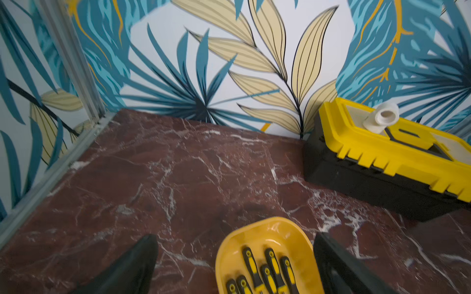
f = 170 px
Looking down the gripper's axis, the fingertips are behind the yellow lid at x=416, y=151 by 22 centimetres.
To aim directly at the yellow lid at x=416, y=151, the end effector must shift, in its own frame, down.
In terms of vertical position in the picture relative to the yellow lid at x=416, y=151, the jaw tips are further down.
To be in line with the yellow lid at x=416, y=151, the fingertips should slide 36 centimetres to the right.
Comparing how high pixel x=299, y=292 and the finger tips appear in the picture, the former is lower.
